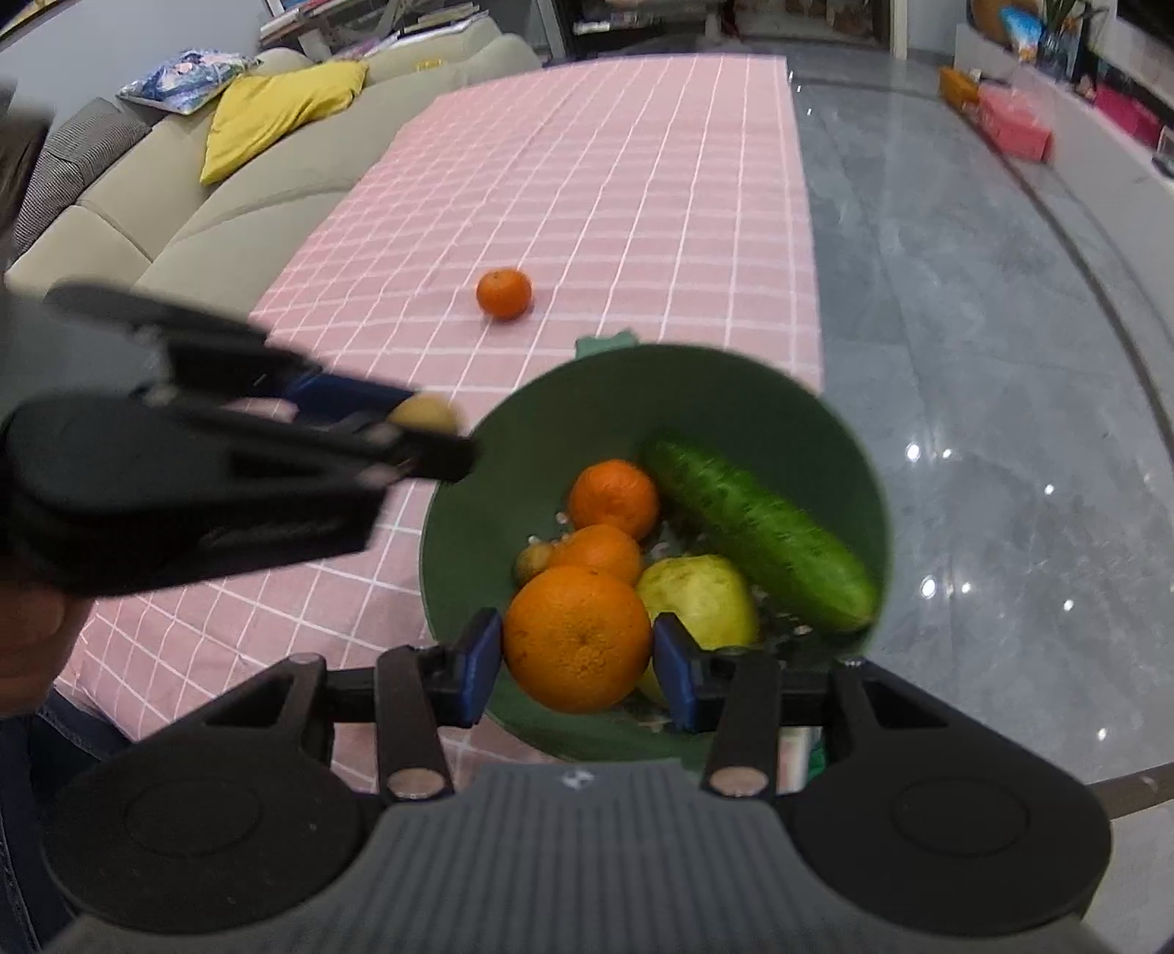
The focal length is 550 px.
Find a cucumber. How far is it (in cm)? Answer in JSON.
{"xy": [772, 541], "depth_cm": 20.4}
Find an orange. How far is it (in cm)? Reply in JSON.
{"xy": [577, 637], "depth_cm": 13.3}
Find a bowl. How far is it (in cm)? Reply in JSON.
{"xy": [593, 409], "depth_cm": 28.4}
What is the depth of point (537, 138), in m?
0.616
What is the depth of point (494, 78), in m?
1.097
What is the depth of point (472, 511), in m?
0.262
